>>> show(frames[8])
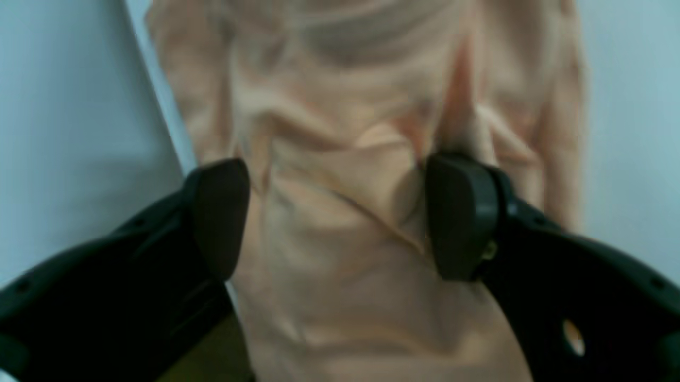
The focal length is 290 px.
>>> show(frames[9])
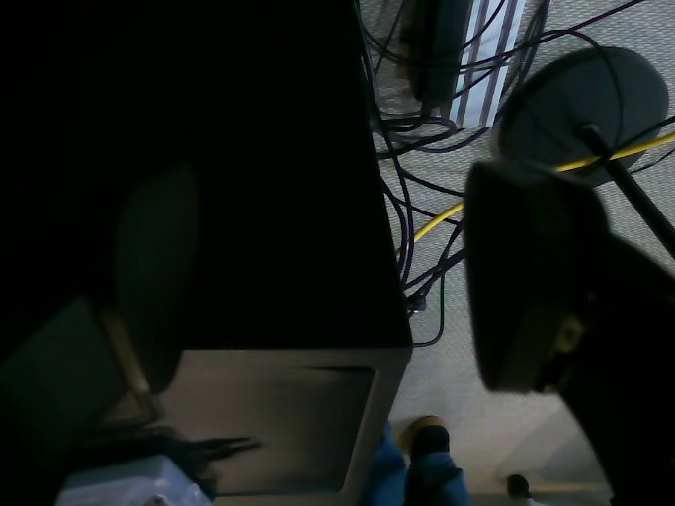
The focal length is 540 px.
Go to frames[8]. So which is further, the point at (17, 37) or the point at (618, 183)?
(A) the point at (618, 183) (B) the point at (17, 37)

B

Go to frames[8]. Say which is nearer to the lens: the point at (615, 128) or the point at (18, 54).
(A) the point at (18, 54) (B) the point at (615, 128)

B

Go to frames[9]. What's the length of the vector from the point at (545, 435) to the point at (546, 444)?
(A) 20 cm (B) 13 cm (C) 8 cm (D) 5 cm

D

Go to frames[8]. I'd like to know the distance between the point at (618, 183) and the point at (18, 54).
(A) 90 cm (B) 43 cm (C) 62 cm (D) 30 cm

B

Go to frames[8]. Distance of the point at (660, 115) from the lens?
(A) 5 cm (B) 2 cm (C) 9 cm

C

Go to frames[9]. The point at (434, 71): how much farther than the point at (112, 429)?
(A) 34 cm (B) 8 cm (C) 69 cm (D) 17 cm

A

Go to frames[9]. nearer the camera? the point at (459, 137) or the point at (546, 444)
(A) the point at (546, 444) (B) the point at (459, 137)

B

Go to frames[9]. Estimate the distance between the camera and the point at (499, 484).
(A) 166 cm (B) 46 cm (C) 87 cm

A

